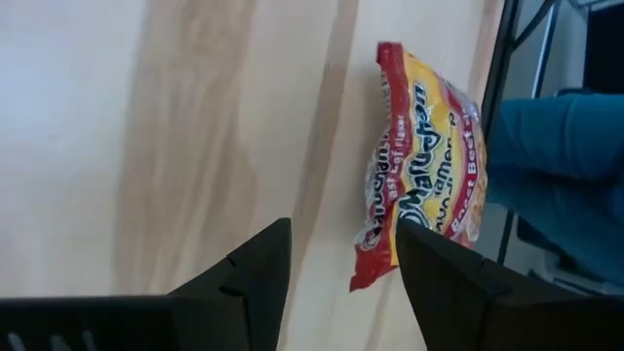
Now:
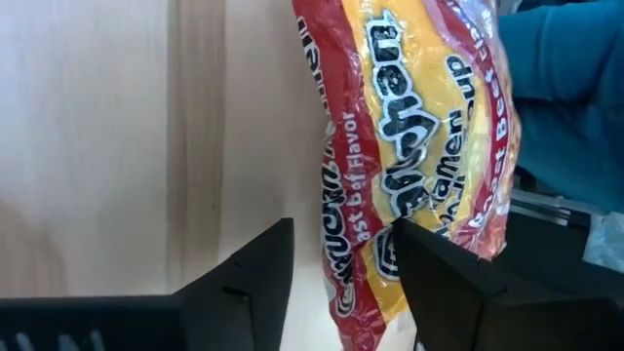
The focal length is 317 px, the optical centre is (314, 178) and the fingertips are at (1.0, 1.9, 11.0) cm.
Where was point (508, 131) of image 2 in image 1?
[477, 173]
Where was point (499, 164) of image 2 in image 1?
[469, 191]
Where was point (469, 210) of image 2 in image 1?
[452, 211]
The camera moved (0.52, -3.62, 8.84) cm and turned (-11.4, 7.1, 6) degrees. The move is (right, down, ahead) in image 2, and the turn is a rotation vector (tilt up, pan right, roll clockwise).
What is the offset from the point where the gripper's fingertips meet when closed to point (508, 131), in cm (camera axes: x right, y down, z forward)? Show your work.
Match in image 1: (477, 173)
Lens distortion: small
Without the rotation = (477, 173) rotated by (11.4, -7.1, -6) degrees = (429, 96)
Disparity in x = 429 - 508 = -79 px
Pixels from centre = 429 - 314 = 115 px
Depth = (focal length * move right - pixels from centre * move ahead) / disparity = (317 * 0.52 - 115 * 8.84) / (-79) = (164.84 - 1016.6) / (-79) = -851.76 / (-79) = 10.8 cm
Right of the camera = (x - centre x) * depth / focal length = (508 - 314) * 10.8 / 317 = 6.6 cm
Down from the camera = (y - centre y) * depth / focal length = (131 - 178) * 10.8 / 317 = -1.6 cm
From the fingertips = (right, down, depth) - fingertips = (6.6, -1.6, 10.8) - (1.0, 1.9, 11.0) = (5.6, -3.5, -0.2) cm
Would the fingertips close on that exact spot? no
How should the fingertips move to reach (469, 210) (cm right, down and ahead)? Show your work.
Match in image 1: (452, 211)
Lens distortion: small
Without the rotation = (452, 211) rotated by (11.4, -7.1, -6) degrees = (407, 136)
Disparity in y = 136 - 210 = -74 px
Pixels from centre = 136 - 178 = -42 px
Depth = (focal length * move down - pixels from centre * move ahead) / disparity = (317 * (-3.62) - (-42) * 8.84) / (-74) = (-1147.54 - (-371.28)) / (-74) = -776.26 / (-74) = 10.5 cm
Right of the camera = (x - centre x) * depth / focal length = (469 - 314) * 10.5 / 317 = 5.1 cm
Down from the camera = (y - centre y) * depth / focal length = (210 - 178) * 10.5 / 317 = 1.1 cm
From the fingertips = (right, down, depth) - fingertips = (5.1, 1.1, 10.5) - (1.0, 1.9, 11.0) = (4.1, -0.8, -0.5) cm
Would the fingertips close on that exact spot? maybe
